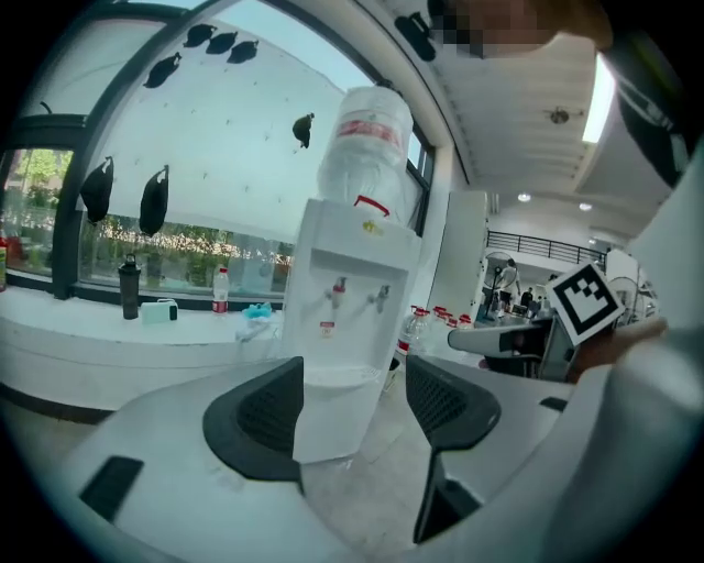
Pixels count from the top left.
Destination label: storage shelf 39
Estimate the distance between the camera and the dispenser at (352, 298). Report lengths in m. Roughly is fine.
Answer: 0.39
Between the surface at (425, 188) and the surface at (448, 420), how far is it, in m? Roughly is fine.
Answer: 2.26
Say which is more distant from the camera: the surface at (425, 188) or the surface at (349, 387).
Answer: surface at (425, 188)
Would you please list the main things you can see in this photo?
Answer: Water dispenser, large water jug, plastic bottles, dark bottle, windows, patterned marker, gripper jaws
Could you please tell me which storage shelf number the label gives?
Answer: Shelf 39
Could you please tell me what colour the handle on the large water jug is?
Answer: The handle on the large water jug is red.
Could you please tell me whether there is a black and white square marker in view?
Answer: Yes, there is a black and white square marker on the right side.
